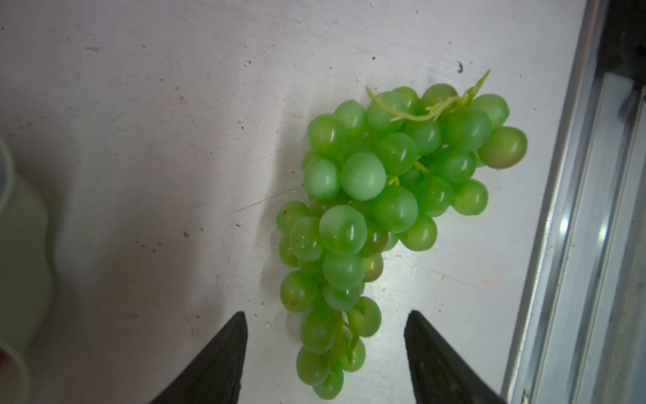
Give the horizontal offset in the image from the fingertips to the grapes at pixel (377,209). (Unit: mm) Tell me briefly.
Something like 23 mm to the right.
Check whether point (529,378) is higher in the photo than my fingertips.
No.
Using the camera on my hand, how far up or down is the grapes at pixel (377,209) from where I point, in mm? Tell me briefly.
Roughly 43 mm up.
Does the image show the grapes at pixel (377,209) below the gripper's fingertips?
No.
